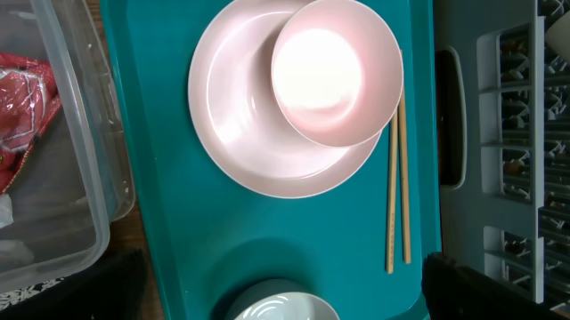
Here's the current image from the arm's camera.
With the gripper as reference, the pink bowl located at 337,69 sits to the right.
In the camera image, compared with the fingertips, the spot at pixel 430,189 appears higher.
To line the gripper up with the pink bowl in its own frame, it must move 2.9 cm up.
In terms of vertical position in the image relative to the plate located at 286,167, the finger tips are further down.
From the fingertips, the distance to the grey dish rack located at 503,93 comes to 28.0 cm.
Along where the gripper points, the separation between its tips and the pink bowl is 21.9 cm.
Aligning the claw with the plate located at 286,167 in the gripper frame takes 0.1 cm to the right and 5.5 cm down.
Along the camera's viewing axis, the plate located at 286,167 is 27.7 cm out.
